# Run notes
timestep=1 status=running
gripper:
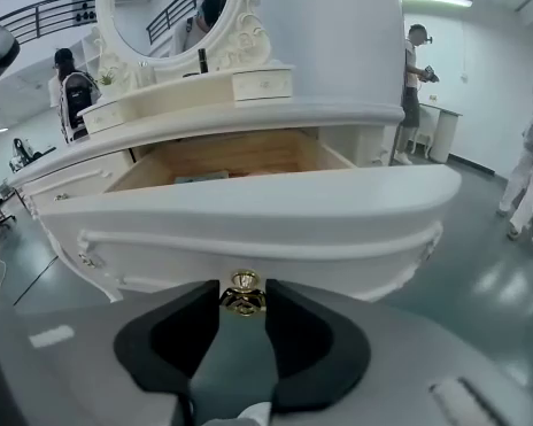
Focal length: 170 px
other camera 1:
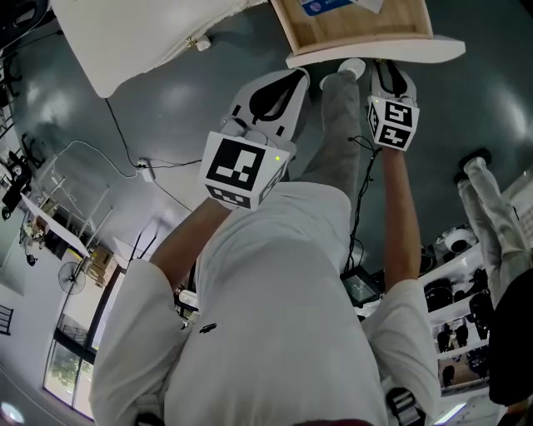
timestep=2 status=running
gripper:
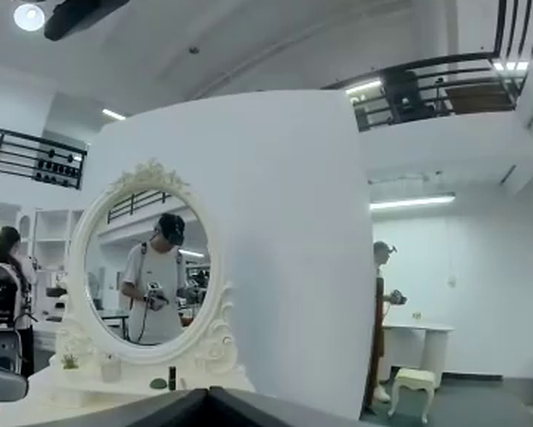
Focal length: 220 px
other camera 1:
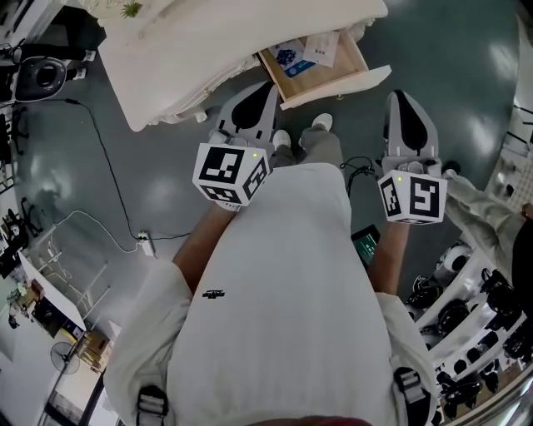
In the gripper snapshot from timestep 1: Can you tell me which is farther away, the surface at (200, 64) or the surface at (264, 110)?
That's the surface at (200, 64).
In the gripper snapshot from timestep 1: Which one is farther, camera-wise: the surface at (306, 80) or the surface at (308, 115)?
The surface at (306, 80), I'd say.
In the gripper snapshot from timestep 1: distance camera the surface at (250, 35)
0.388 meters, roughly.
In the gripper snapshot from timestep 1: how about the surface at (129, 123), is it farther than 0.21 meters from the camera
Yes.
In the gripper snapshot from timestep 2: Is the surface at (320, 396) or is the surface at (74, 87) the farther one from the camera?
The surface at (74, 87), it's more distant.
